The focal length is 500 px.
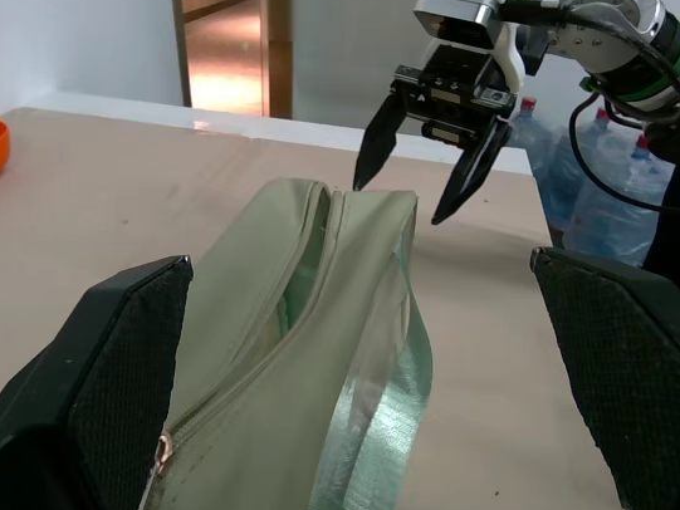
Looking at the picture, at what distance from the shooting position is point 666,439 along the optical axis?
67mm

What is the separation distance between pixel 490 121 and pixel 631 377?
26.8 centimetres

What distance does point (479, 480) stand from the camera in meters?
0.291

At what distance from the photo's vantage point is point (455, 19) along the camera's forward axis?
261 millimetres

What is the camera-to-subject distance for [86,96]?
0.795 meters

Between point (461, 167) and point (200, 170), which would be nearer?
point (461, 167)

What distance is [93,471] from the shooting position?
6.1 centimetres

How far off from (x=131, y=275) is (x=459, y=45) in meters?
0.287

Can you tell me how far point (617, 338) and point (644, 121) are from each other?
1.278ft

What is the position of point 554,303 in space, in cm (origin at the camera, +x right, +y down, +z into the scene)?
(4.1, 0.9, 9.6)

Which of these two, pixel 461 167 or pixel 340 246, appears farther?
pixel 461 167

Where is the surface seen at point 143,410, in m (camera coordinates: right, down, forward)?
(-0.030, 0.024, 0.075)

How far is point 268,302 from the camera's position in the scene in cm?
21.2

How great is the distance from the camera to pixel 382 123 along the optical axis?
1.135 ft

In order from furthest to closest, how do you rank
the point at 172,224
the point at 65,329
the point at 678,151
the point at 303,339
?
the point at 172,224 → the point at 678,151 → the point at 303,339 → the point at 65,329

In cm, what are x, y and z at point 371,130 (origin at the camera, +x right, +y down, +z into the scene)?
(2.2, -8.9, 34.9)

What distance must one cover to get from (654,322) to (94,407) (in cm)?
7.5

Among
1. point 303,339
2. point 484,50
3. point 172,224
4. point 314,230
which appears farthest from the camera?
point 172,224

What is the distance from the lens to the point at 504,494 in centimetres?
28.5

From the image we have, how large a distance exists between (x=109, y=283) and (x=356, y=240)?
15.6 cm

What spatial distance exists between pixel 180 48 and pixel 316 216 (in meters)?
1.020

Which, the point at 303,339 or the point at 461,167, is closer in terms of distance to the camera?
the point at 303,339

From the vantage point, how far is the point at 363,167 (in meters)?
0.353
